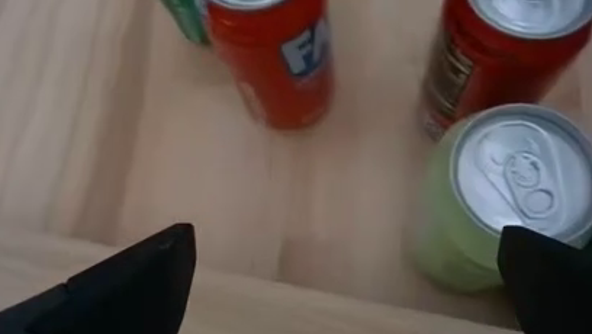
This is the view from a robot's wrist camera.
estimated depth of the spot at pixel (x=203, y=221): 0.303 metres.
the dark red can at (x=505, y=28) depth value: 0.188 metres.
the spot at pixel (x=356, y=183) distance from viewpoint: 0.299 metres.
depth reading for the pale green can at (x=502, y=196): 0.167 metres.
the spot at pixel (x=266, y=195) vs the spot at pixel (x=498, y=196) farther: The spot at pixel (x=266, y=195).
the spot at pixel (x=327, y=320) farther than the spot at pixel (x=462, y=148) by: 0.056 metres.
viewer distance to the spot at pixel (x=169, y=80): 0.343 metres.
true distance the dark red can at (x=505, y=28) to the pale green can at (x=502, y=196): 0.071 metres.
